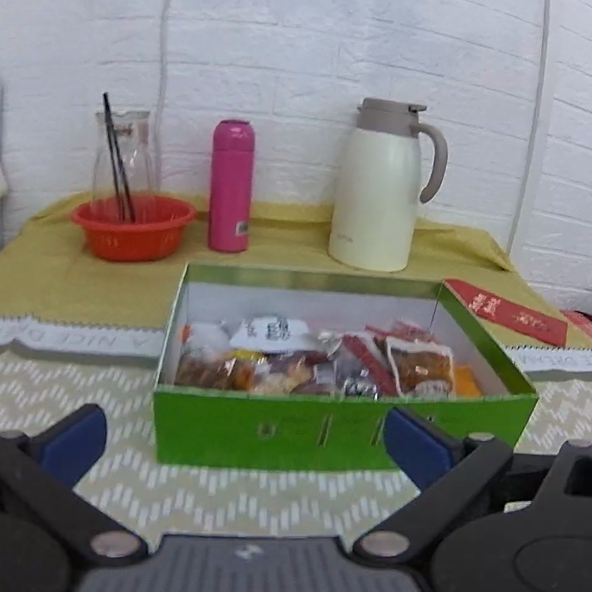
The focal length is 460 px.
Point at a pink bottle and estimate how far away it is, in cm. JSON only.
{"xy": [231, 186], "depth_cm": 65.8}
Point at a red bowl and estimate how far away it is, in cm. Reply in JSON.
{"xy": [132, 228], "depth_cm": 57.7}
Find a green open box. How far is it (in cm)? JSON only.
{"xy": [336, 433], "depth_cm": 29.1}
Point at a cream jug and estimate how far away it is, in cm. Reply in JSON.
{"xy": [386, 184], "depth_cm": 62.9}
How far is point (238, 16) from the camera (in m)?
0.62
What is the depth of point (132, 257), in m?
0.61
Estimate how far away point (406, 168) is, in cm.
62.1
